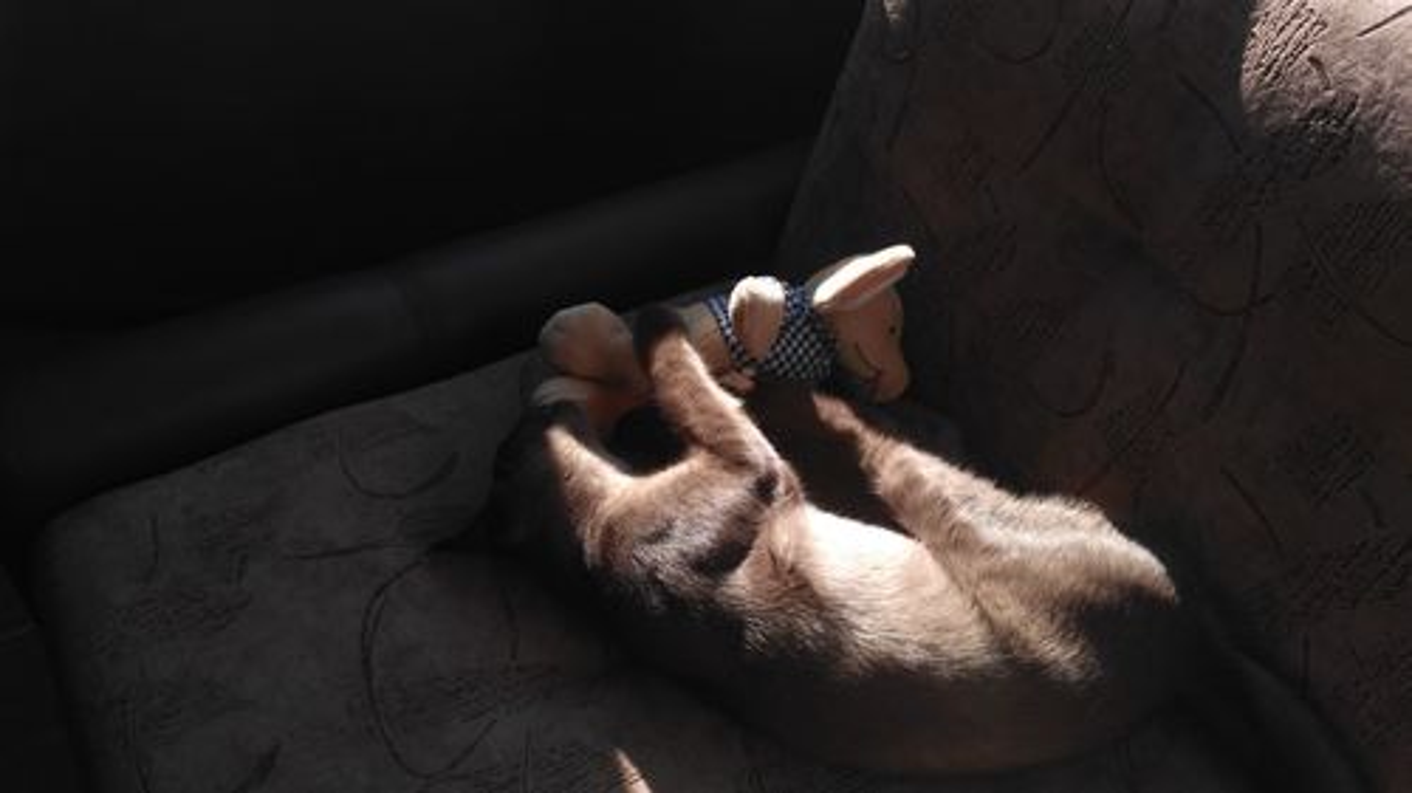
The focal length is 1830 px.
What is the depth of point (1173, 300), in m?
0.920
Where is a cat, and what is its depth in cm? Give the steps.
Position in the image: (845, 579)
Endpoints: (498, 461), (1260, 757)
Span in pixels = sqrt((1260 - 498)**2 + (757 - 461)**2) = 817 px
Physical span ~ 42.7 cm
Distance from the camera = focal length * physical span / span in pixels = 1830 * 42.7 / 817 = 95.6 cm
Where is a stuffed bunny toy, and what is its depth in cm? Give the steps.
Position in the image: (752, 337)
Endpoints: (549, 362), (902, 314)
Span in pixels = sqrt((902 - 549)**2 + (362 - 314)**2) = 356 px
Physical span ~ 20.3 cm
Distance from the camera = focal length * physical span / span in pixels = 1830 * 20.3 / 356 = 104.4 cm
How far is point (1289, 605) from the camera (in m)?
0.886
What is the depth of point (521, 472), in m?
1.006
